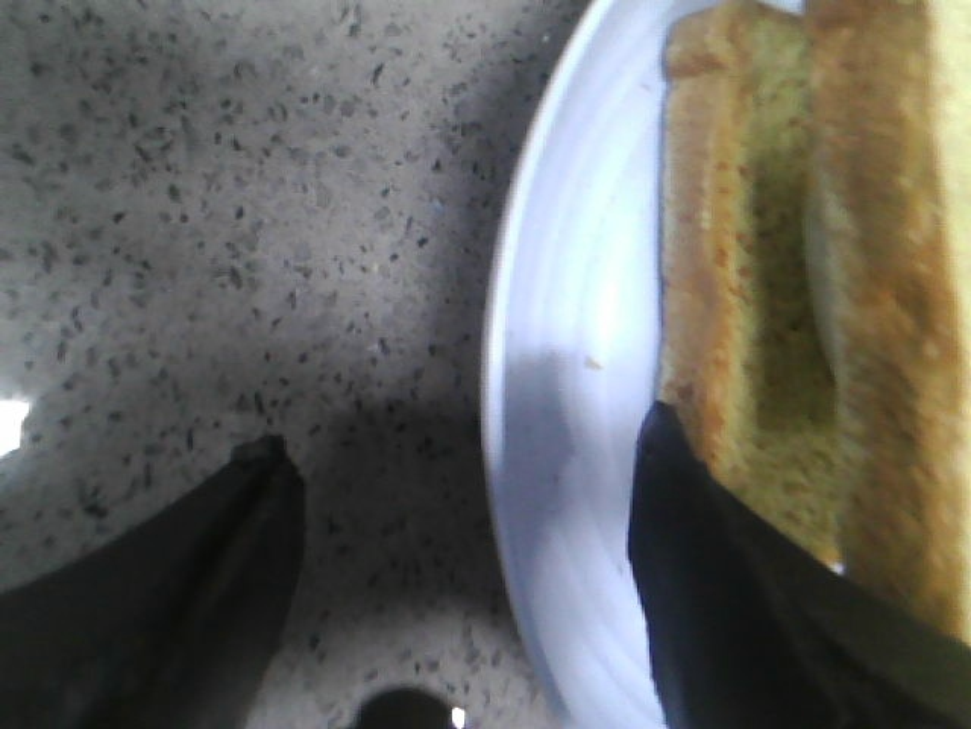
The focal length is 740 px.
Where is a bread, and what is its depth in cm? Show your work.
Pixel: (747, 380)
Edges: (664, 287), (807, 280)
Size in pixels = √((807 - 664)² + (287 - 280)²) = 143 px
True size ≈ 2.9 cm
Distance from the camera = focal length · true size / size in pixels = 740 · 2.9 / 143 = 15.0 cm
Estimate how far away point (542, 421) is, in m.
0.147
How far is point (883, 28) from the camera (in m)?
0.112
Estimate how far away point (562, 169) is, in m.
0.142
